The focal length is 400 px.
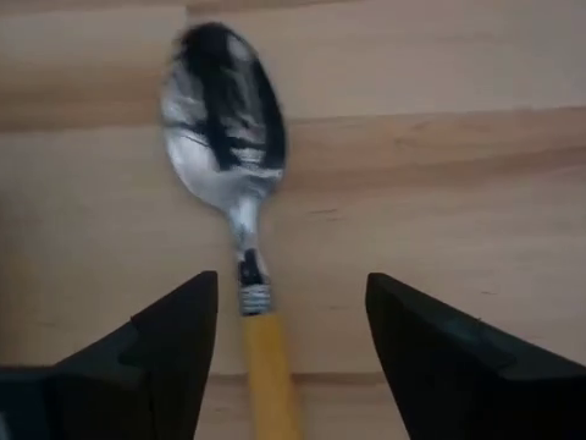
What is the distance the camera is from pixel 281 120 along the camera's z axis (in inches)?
5.75

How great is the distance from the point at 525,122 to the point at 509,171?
0.065 feet

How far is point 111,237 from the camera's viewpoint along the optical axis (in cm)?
14.9

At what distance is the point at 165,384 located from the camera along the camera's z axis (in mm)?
62

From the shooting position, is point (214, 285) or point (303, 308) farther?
point (303, 308)

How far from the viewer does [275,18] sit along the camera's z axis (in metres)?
0.153

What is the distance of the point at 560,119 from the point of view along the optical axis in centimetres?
15.9

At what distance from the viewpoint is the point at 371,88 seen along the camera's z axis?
0.155 meters

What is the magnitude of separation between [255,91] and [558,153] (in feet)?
0.388

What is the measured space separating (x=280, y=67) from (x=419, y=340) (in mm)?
114

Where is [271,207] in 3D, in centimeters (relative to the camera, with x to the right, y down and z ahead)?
(-0.9, -0.5, 15.3)

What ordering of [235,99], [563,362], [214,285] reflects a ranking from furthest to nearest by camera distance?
1. [235,99]
2. [214,285]
3. [563,362]

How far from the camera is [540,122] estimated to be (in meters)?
0.159

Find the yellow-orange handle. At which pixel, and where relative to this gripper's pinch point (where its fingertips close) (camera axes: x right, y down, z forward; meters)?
(269, 374), offset (-0.010, 0.038, 0.037)

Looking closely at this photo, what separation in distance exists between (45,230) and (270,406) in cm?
11.0

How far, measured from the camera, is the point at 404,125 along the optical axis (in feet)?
0.512

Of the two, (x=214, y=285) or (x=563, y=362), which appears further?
(x=214, y=285)

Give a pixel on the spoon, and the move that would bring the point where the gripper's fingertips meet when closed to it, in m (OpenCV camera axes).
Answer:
[228, 122], offset (-0.025, -0.055, 0.033)

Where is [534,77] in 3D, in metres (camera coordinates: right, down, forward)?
(0.092, -0.055, 0.159)
